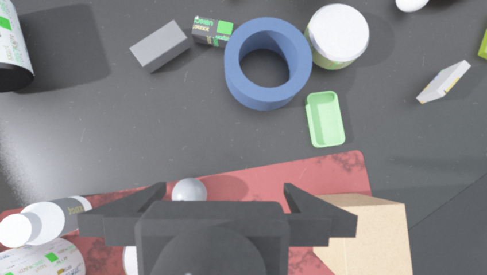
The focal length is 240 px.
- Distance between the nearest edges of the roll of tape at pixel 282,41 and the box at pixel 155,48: 6 cm
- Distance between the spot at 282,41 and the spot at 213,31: 9 cm
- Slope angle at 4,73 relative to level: 90°
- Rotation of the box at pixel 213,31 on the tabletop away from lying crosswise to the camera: 11°
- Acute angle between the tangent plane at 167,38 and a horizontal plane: 0°
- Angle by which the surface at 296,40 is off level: 1°
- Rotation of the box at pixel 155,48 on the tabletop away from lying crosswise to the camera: 37°
